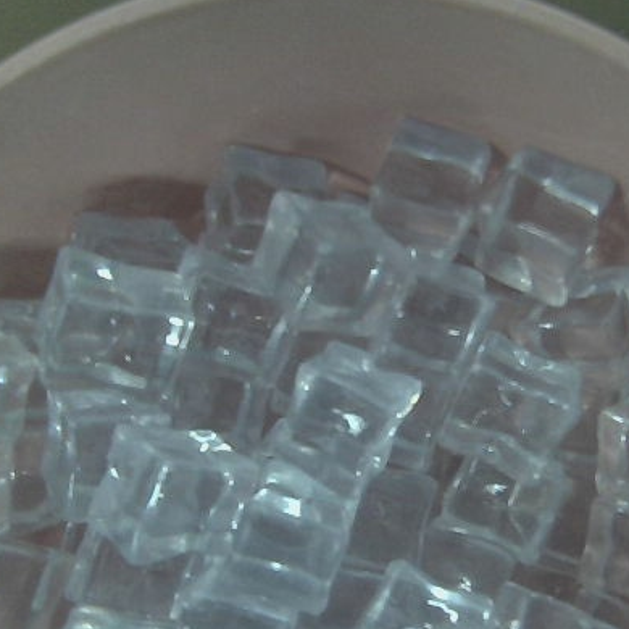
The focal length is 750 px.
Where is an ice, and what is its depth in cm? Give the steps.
Location: (541, 223)
Endpoints: (512, 285), (570, 163)
Apparent size = √((570 − 512)² + (285 − 163)²) = 135 px
True size ≈ 2.7 cm
Distance from the camera = focal length × true size / apparent size = 750 × 2.7 / 135 = 15.0 cm
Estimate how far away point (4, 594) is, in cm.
15.8
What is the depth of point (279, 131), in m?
0.159
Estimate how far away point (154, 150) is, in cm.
15.4
